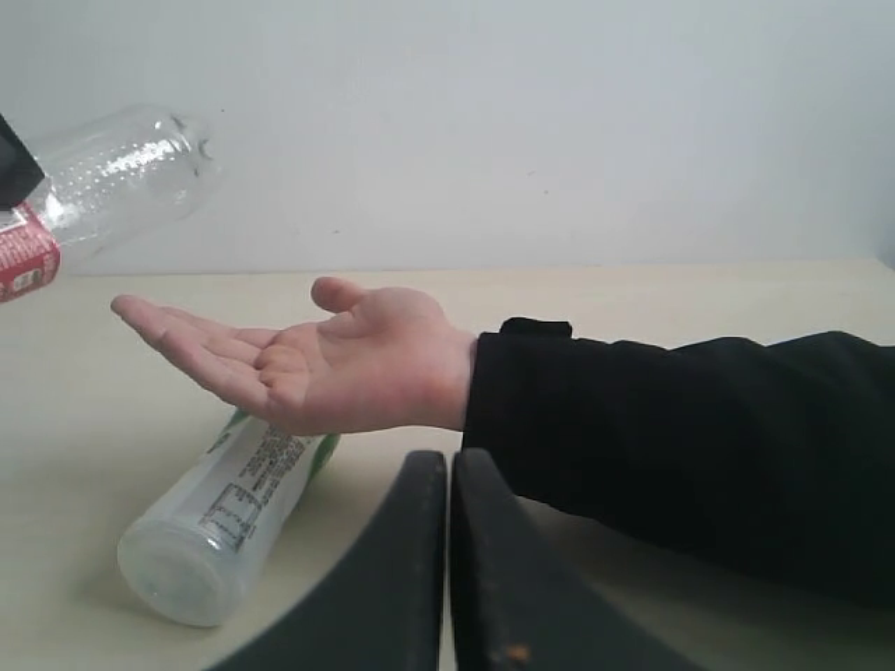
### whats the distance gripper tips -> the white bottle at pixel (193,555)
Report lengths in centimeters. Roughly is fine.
23

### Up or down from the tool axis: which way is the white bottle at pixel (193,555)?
down

